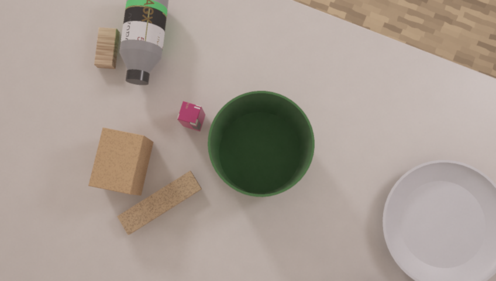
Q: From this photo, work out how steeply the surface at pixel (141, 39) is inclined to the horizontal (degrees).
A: 14
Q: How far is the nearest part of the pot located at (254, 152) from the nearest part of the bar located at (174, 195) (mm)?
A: 33
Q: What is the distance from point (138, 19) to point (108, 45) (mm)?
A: 67
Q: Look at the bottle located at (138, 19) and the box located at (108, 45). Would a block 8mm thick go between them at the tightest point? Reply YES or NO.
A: YES.
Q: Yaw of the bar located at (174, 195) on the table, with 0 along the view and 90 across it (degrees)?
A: 60
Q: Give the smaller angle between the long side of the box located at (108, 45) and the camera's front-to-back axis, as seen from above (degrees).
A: 7
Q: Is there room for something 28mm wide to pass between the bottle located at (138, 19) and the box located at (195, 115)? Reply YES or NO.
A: YES.
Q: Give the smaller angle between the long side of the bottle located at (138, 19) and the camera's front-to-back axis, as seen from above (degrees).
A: 8
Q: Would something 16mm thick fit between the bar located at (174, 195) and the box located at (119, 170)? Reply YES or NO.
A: NO.
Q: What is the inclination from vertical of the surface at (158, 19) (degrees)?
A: 38
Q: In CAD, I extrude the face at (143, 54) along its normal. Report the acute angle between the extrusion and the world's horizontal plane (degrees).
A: 51
